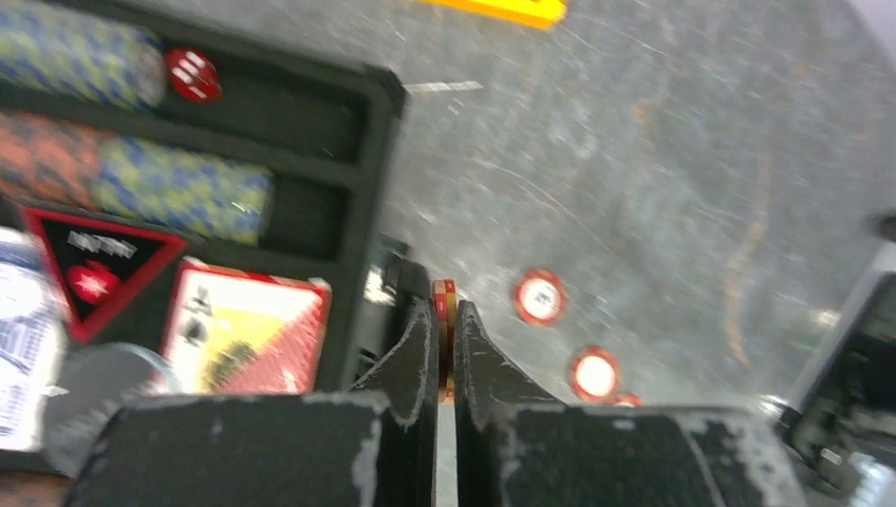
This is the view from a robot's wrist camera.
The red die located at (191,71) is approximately 21 millimeters in width.
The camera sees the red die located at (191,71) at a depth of 227 millimeters.
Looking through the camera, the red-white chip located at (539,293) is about 326 millimeters away.
